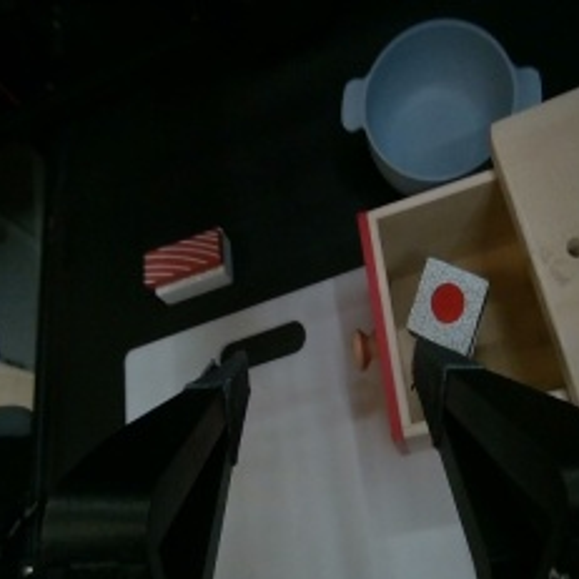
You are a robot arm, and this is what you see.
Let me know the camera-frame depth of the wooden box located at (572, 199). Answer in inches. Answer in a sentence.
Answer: Relative to the camera, the wooden box located at (572, 199) sits at a depth of 9.1in.
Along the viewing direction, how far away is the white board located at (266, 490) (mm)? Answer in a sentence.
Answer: The range from the camera to the white board located at (266, 490) is 335mm.
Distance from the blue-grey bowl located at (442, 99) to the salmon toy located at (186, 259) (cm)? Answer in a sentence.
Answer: The salmon toy located at (186, 259) and the blue-grey bowl located at (442, 99) are 28.1cm apart.
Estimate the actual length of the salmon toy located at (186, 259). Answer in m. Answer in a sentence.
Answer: Tip to tip, the salmon toy located at (186, 259) measures about 0.088m.
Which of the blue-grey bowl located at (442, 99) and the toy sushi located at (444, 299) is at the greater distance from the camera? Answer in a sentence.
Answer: Of the blue-grey bowl located at (442, 99) and the toy sushi located at (444, 299), the one with the larger depth is the blue-grey bowl.
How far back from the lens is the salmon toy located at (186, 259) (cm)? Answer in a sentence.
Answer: The salmon toy located at (186, 259) has a depth from the camera of 38.6cm.
